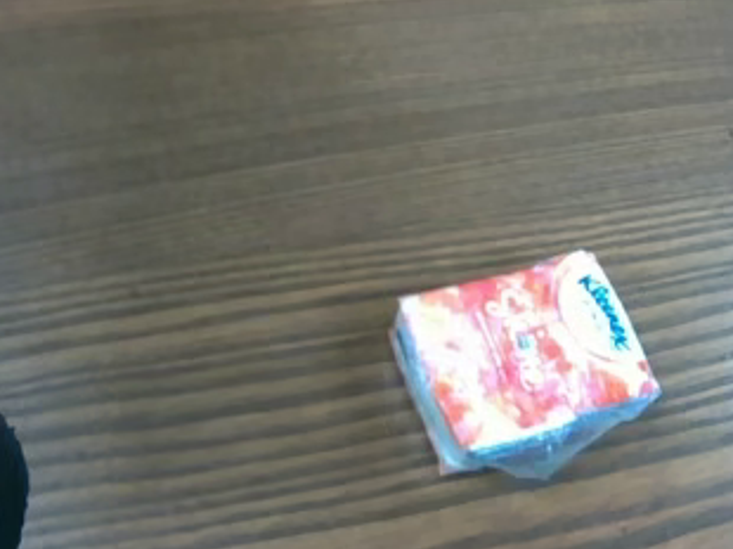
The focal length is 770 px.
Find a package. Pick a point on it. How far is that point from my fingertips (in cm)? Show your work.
Where the fingertips would meet: at (415, 453), depth ~ 9.5 cm
Package: at (519, 349), depth ~ 23.8 cm
Forward = object depth - fingertip depth = 23.8 - 9.5 = 14.3 cm
Right of the fingertips ~ 3.1 cm
Down from the fingertips ~ 1.8 cm
Distance = sqrt(forward**2 + right**2 + down**2) = sqrt(14.3**2 + 3.1**2 + 1.8**2) = 14.7 cm
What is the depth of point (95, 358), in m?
0.242
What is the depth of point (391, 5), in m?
0.349
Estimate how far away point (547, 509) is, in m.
0.242
